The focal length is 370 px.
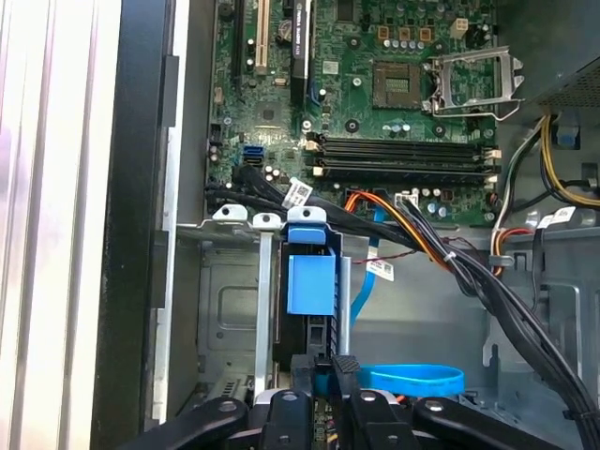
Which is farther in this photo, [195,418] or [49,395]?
[49,395]

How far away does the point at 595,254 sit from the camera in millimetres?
210

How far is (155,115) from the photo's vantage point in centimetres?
15.1

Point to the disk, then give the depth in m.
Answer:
(311,309), 0.164 m

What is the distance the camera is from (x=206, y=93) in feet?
0.973

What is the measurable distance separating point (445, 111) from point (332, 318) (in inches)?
9.14

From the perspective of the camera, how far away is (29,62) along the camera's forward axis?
0.332 m

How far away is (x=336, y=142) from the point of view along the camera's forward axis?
0.306 metres

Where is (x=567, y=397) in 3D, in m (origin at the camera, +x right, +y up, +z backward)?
(0.142, -0.088, -0.193)

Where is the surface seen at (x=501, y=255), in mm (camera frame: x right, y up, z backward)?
(159, -19, -289)

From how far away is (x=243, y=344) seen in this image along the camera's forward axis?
1.022 feet

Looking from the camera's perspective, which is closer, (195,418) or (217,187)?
(195,418)

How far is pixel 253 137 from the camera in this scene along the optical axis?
1.021 feet

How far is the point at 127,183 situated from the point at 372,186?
20.2cm

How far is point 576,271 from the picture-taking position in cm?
22.5

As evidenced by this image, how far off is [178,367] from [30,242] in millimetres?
189

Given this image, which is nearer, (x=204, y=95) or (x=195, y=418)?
(x=195, y=418)

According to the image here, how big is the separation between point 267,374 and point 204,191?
0.553ft
